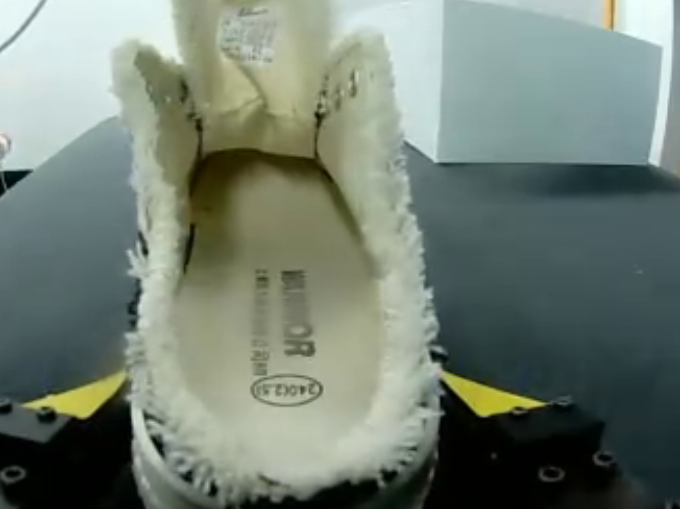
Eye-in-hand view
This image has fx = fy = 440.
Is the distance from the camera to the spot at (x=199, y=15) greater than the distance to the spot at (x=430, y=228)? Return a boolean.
false
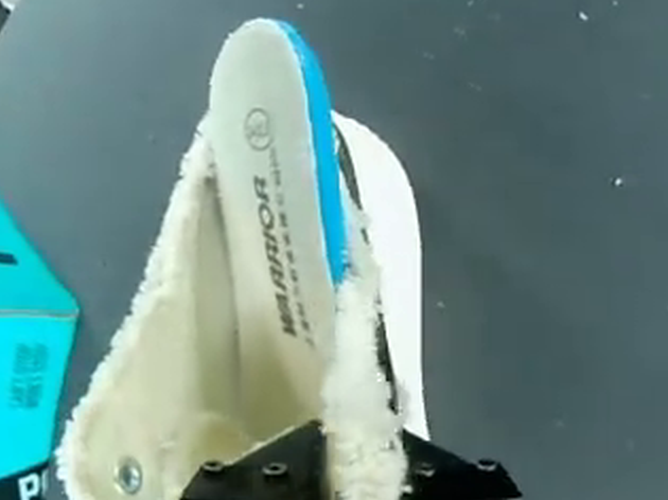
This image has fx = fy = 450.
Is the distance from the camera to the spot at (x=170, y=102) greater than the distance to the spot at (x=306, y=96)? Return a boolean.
true
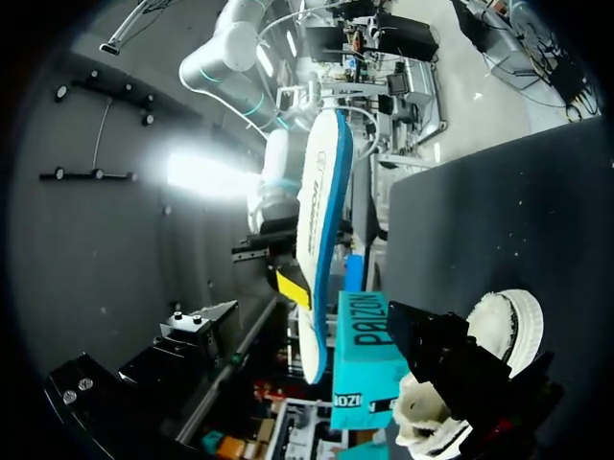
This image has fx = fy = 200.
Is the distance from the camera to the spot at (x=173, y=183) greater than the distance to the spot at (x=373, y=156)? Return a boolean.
true
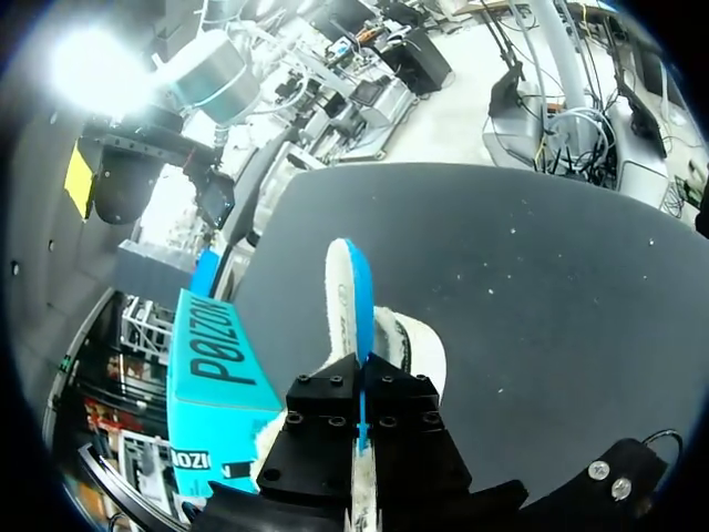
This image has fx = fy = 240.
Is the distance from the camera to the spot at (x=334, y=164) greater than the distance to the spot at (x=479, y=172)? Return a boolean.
true
